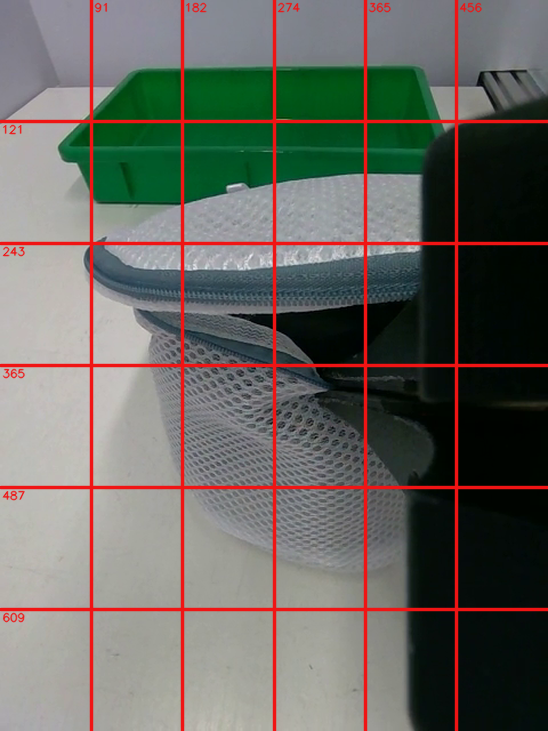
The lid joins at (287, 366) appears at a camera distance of 136 millimeters.
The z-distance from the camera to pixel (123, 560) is 233 millimeters.
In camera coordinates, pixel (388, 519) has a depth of 189 millimeters.
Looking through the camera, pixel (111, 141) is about 509 millimeters away.
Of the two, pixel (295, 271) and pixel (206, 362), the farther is pixel (206, 362).
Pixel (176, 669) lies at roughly 200 millimeters from the camera.
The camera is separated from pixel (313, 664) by 200 millimeters.
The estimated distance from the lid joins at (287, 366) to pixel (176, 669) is 159 millimeters.
